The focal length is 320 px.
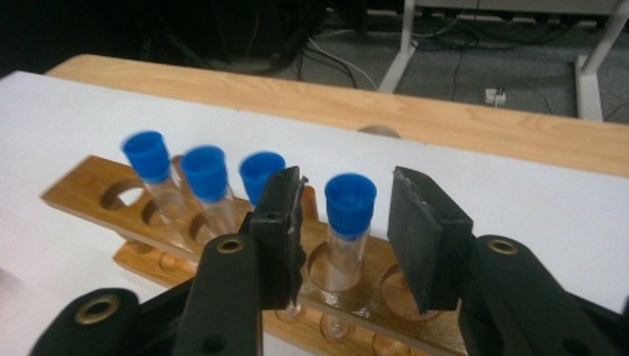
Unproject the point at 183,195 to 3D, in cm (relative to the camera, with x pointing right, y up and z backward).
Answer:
(-6.3, -0.8, -15.5)

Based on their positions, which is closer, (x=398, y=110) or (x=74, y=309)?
(x=74, y=309)

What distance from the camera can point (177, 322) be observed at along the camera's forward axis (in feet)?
0.219

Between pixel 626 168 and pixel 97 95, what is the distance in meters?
0.572

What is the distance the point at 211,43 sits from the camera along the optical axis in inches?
56.96

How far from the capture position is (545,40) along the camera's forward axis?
61.84 inches

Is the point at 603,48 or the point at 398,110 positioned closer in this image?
the point at 398,110

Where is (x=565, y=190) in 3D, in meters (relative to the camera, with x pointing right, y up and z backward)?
(0.192, -0.009, -0.243)

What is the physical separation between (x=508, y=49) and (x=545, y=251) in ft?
5.574

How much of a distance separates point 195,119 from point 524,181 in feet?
1.055

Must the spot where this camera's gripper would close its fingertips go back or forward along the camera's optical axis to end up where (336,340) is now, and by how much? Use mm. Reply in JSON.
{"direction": "forward", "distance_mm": 63}

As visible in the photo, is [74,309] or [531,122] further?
[531,122]

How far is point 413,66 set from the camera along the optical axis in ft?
5.052

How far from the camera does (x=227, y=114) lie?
1.159ft

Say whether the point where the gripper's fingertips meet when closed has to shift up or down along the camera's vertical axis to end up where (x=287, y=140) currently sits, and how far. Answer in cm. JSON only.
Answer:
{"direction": "up", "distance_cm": 4.5}

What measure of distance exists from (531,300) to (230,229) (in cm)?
11.6

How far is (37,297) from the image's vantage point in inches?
8.98

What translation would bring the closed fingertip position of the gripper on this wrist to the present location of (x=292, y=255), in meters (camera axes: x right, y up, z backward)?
(-0.014, -0.011, 0.032)

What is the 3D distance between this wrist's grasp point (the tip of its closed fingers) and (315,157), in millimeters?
184

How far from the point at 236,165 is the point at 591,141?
33.0 centimetres

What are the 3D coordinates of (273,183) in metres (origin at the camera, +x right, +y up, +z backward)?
(-0.011, -0.001, -0.089)

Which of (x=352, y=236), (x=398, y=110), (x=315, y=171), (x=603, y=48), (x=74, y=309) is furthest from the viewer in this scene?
(x=603, y=48)

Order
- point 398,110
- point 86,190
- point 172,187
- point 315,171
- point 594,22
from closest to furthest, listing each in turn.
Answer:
point 172,187
point 86,190
point 315,171
point 398,110
point 594,22

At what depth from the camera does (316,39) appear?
1.856 metres

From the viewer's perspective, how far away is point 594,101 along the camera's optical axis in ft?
3.945

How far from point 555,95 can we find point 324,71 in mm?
1003

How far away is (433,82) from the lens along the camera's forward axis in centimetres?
144.0
